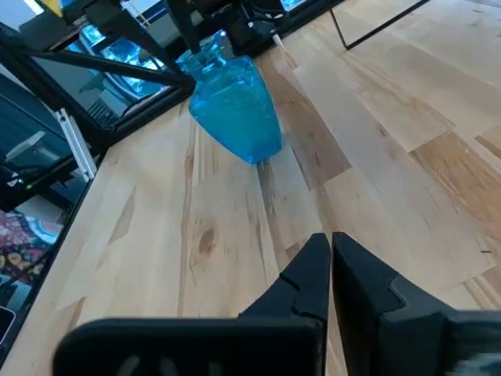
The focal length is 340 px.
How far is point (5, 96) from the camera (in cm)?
244.8
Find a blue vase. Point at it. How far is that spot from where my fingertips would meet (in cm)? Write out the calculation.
Where the fingertips would meet: at (329, 245), depth ~ 10.9 cm
Blue vase: at (231, 109), depth ~ 32.3 cm
Ahead = object depth - fingertip depth = 32.3 - 10.9 = 21.4 cm
Right of the fingertips ~ -7.3 cm
Down from the fingertips ~ -9.4 cm
Straight-line distance = sqrt(ahead**2 + right**2 + down**2) = sqrt(21.4**2 + (-7.3)**2 + (-9.4)**2) = 24.5 cm
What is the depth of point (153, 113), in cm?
69.0
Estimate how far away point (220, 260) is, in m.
0.295
